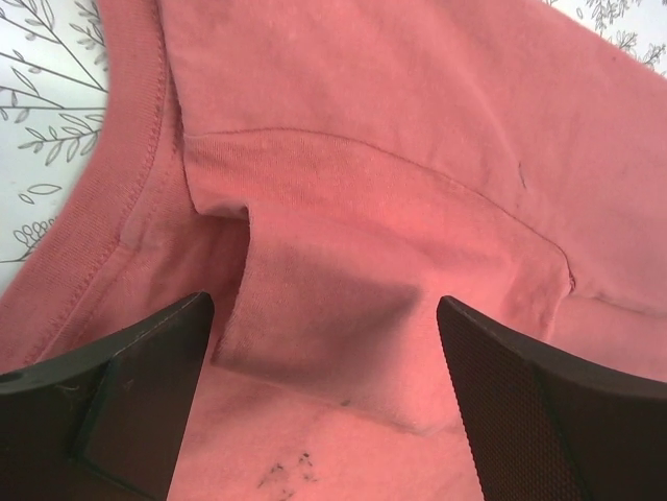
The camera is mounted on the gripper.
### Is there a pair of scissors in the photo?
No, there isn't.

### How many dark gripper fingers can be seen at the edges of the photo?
There are two dark gripper fingers.

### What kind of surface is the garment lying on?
It is lying on a white surface printed with thin dark drawings of leafy branches.

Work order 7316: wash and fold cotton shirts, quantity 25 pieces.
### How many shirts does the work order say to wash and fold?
The work order says to wash and fold 25 pieces.

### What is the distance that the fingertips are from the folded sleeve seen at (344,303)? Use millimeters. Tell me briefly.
11 mm away.

